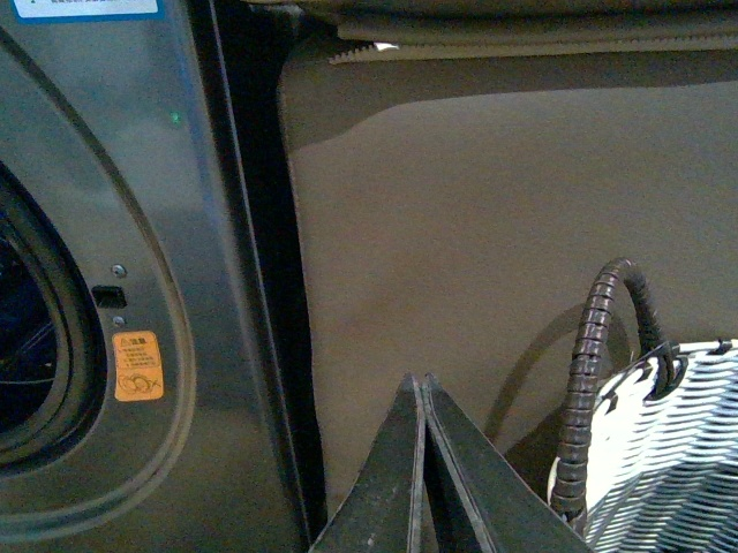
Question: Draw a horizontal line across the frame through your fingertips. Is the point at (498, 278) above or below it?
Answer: above

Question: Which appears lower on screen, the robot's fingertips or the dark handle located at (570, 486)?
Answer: the dark handle located at (570, 486)

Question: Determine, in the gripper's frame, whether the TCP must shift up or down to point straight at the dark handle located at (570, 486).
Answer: down

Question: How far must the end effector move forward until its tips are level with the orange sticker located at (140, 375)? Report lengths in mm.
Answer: approximately 166 mm

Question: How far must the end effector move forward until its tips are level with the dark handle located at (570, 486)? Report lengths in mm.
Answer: approximately 35 mm

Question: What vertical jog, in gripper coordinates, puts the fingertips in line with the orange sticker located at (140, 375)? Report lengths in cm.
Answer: down: 14.5 cm

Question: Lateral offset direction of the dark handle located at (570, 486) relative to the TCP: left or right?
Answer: right

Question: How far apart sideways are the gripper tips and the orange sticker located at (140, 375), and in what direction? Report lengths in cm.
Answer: left: 16.8 cm

